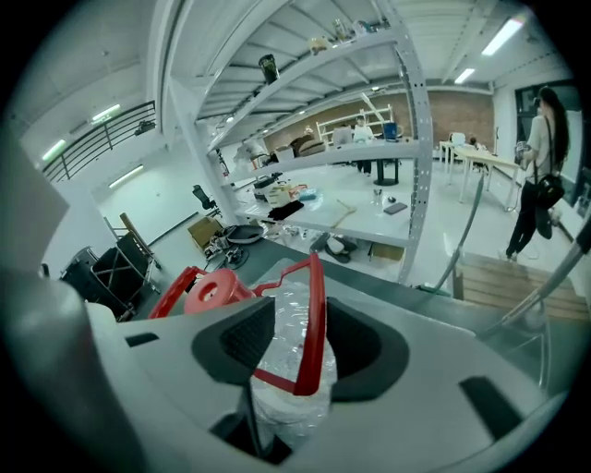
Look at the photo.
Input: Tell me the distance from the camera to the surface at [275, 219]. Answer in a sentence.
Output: Measured from the camera, the surface at [275, 219] is 116.3 cm away.
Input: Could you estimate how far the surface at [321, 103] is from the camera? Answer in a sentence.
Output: The picture puts the surface at [321, 103] at a depth of 87.5 cm.
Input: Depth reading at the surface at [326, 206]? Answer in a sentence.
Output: In camera coordinates, the surface at [326, 206] has a depth of 108.1 cm.
